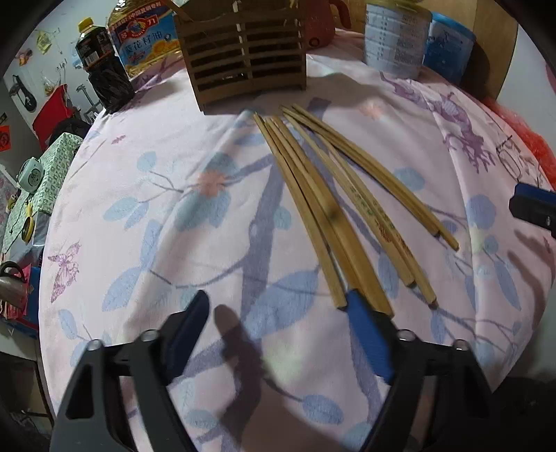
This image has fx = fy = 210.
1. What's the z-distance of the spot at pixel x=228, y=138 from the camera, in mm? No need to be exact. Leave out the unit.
190
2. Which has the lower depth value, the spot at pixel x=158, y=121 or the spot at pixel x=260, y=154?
spot at pixel x=260, y=154
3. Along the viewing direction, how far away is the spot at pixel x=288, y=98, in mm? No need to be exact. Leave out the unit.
223
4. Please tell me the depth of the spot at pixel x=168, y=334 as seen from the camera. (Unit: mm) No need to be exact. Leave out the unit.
70
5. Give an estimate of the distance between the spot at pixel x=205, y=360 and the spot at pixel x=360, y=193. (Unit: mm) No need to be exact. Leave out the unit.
157
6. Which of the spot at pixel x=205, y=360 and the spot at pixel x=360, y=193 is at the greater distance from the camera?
spot at pixel x=360, y=193
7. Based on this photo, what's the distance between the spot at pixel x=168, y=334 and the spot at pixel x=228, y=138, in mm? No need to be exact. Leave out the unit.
181
